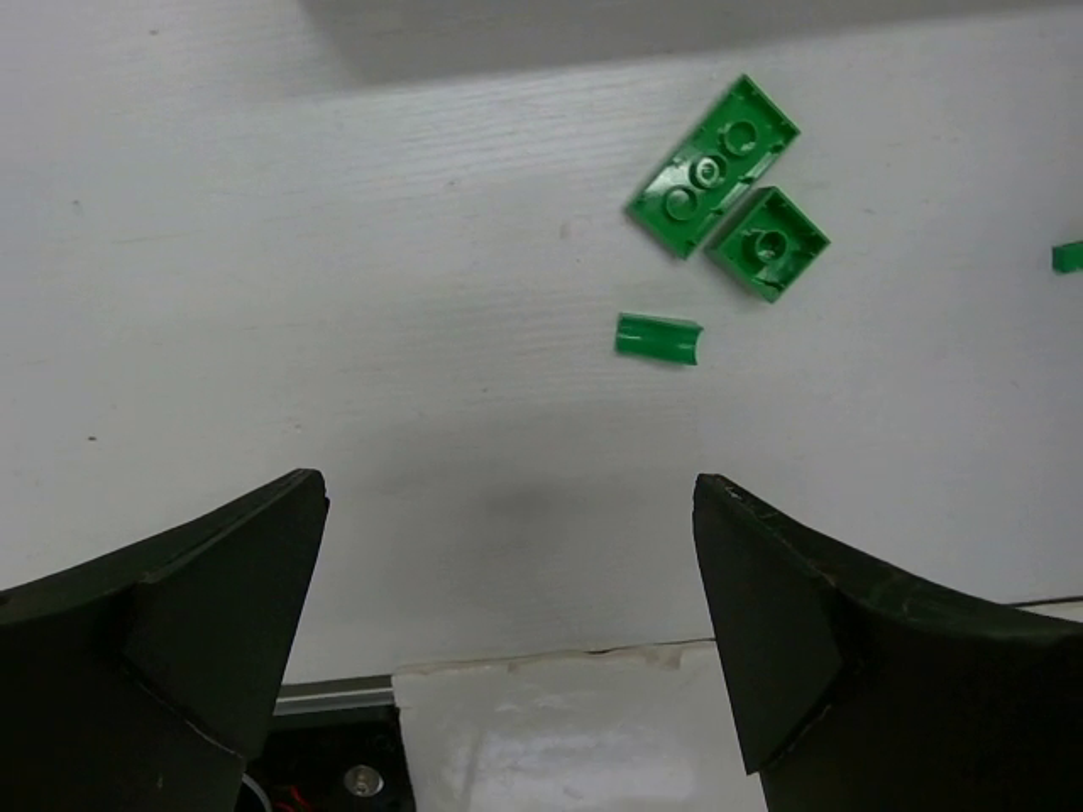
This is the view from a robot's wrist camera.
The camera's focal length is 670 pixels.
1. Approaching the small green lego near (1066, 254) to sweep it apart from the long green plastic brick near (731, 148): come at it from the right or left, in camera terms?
left
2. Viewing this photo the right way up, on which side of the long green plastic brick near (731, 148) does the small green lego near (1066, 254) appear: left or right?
right
